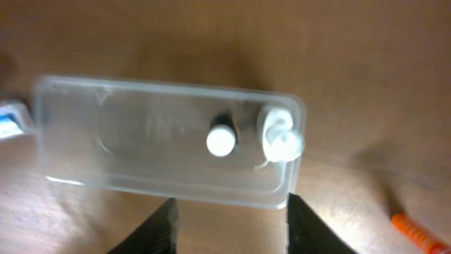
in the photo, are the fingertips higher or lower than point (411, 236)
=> higher
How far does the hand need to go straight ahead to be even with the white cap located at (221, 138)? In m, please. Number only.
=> 0.144
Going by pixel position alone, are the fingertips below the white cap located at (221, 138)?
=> yes
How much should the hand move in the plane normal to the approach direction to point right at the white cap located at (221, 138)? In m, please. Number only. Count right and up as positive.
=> [-0.003, -0.042]
